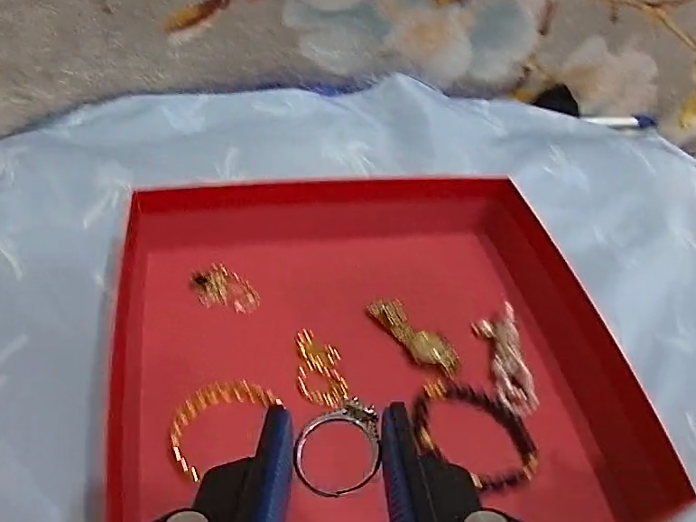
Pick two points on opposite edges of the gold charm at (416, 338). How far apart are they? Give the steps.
True span ≈ 6.2 cm
Endpoints: (373, 302), (456, 373)
Apparent span = √((456 - 373)² + (373 - 302)²) = 109 px
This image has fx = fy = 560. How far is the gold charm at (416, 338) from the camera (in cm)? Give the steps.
Depth = focal length · true span / apparent span = 560 · 6.2 / 109 = 31.9 cm
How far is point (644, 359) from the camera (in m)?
0.32
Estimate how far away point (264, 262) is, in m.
0.34
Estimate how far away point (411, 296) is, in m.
0.33
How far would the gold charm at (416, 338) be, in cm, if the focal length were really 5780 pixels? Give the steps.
Depth = focal length · true span / apparent span = 5780 · 6.2 / 109 = 328.8 cm
